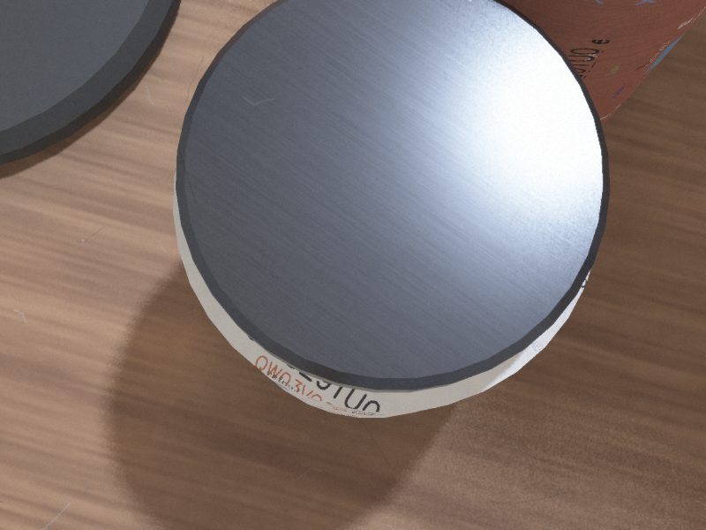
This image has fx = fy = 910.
The picture puts the spot at pixel <364, 358> at a depth of 16.4 cm.
Between the spot at pixel <562, 374> and the spot at pixel <413, 117>, the one more in the foreground is the spot at pixel <413, 117>.
The jar at <390, 198> has a depth from the camera of 16.9 cm.
The distance from the camera to the spot at pixel <491, 261> comes out to 16.7 cm.
Out of the spot at pixel <220, 96> and the spot at pixel <202, 11>, closest to the camera is the spot at pixel <220, 96>.
The distance between the lens and the spot at pixel <86, 231> is 28.4 cm.
The distance of the spot at pixel <491, 261> from the jar at <390, 198> is about 2.2 cm.
